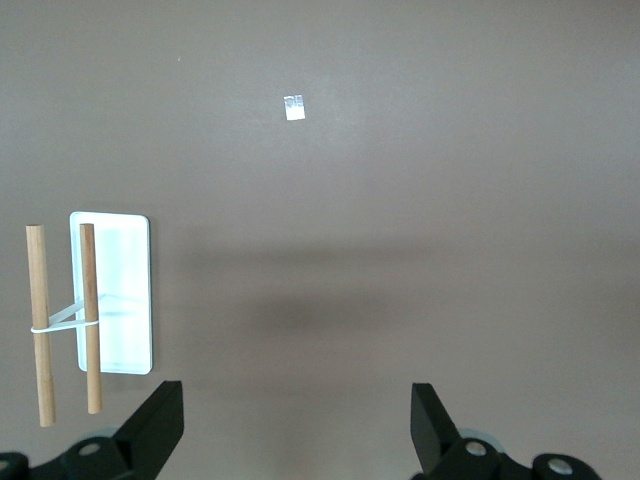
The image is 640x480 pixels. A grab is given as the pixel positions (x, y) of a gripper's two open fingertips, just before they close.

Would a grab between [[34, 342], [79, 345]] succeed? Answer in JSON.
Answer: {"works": true}

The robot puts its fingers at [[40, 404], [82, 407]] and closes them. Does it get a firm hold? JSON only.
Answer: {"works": false, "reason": "off_balance"}

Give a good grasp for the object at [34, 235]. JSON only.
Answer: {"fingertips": [[79, 266], [80, 334]]}

